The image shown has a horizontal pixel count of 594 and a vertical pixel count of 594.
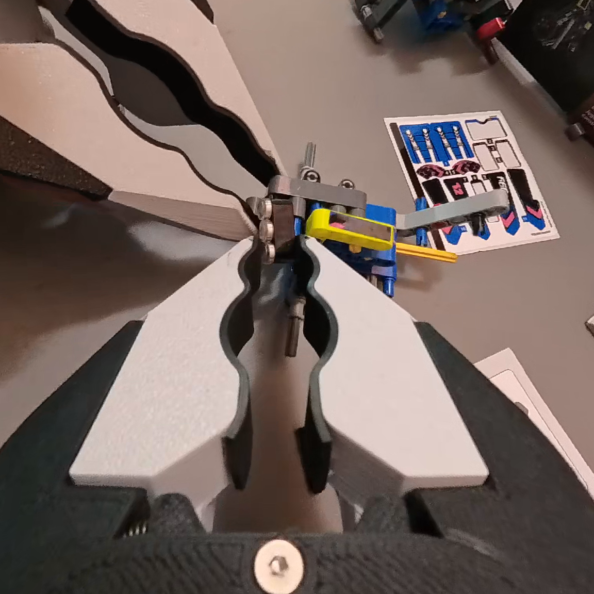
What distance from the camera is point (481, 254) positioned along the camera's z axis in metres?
0.216

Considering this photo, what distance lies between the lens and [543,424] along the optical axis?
0.634 ft

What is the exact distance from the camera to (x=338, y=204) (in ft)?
0.525

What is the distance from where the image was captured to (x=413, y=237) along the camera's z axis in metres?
0.206

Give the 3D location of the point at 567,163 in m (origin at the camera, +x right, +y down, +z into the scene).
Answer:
(0.159, -0.080, 0.250)

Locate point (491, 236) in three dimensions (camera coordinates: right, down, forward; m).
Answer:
(0.101, -0.033, 0.221)

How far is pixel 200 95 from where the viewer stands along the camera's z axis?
0.131 metres

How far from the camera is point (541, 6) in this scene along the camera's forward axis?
236mm

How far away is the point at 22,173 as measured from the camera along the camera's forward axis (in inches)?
3.94

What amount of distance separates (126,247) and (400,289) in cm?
12.6

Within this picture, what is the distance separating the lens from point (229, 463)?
74mm

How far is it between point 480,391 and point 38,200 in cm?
18.0

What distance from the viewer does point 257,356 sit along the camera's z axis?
0.572 feet

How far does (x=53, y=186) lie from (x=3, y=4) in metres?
0.054

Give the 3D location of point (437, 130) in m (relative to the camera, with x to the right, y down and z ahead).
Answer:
(0.079, -0.096, 0.234)
